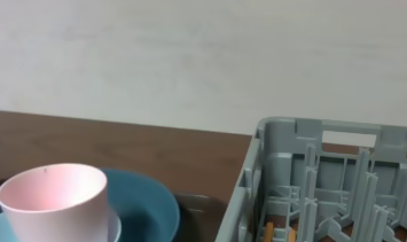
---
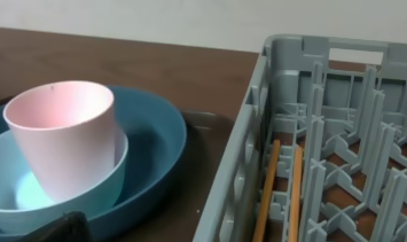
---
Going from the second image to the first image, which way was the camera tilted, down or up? Up.
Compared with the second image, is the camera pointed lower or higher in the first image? Higher.
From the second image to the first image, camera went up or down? Up.
